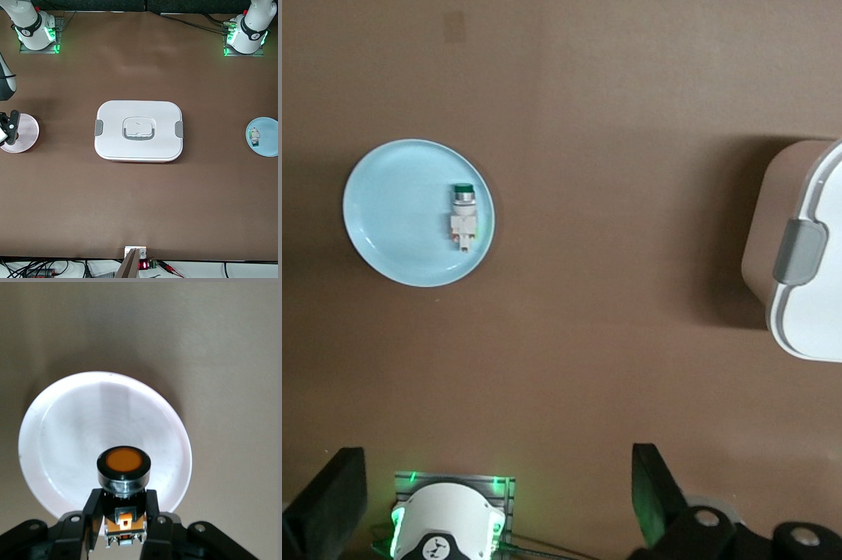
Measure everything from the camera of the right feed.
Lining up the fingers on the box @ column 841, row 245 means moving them 12 inches right and 3 inches up.
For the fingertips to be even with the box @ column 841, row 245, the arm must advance 11 inches.
